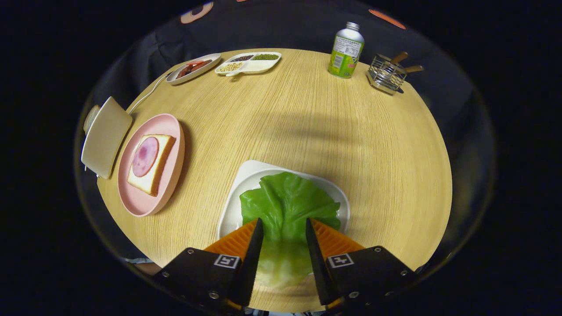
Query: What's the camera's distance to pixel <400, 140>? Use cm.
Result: 19.2
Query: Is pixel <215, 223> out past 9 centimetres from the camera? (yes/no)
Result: Yes.
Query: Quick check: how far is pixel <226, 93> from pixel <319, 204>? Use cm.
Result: 27.9
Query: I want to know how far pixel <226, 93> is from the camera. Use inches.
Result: 9.5
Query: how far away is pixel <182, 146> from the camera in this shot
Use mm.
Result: 173
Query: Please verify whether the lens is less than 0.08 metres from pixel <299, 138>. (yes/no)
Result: No.
